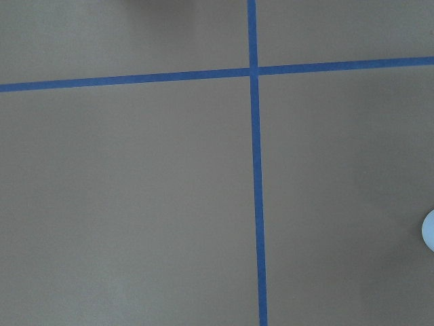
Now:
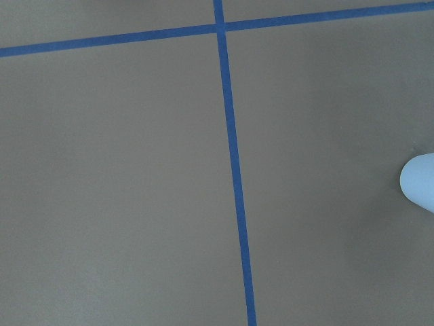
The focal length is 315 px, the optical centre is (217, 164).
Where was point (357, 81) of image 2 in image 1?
[383, 129]
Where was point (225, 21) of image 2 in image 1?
[258, 66]
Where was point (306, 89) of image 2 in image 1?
[333, 133]
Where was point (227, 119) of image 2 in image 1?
[254, 156]
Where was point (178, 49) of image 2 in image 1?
[213, 90]
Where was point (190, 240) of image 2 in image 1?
[211, 267]
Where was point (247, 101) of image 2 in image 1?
[274, 141]
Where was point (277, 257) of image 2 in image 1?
[293, 293]
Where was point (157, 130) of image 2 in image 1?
[188, 162]
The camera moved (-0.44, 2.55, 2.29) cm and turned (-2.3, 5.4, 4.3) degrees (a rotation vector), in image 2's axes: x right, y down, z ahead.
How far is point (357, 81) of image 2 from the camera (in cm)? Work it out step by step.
In image 1: (383, 129)
Lens distortion: small
With the camera's turn undone = (383, 129) rotated by (2.3, -5.4, -4.3) degrees = (344, 107)
Parallax in y = 107 − 81 = 26 px
Pixels from centre = 107 − 164 = -57 px
Depth = (focal length × move down − pixels from centre × move ahead) ÷ parallax = (315 × 2.55 − (-57) × 2.29) ÷ 26 = (803.25 − (-130.53)) ÷ 26 = 933.78 ÷ 26 = 35.9 cm
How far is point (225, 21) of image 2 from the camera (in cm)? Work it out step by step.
In image 1: (258, 66)
Lens distortion: small
With the camera's turn undone = (258, 66) rotated by (2.3, -5.4, -4.3) degrees = (220, 51)
Parallax in y = 51 − 21 = 30 px
Pixels from centre = 51 − 164 = -113 px
Depth = (focal length × move down − pixels from centre × move ahead) ÷ parallax = (315 × 2.55 − (-113) × 2.29) ÷ 30 = (803.25 − (-258.77)) ÷ 30 = 1062.02 ÷ 30 = 35.4 cm
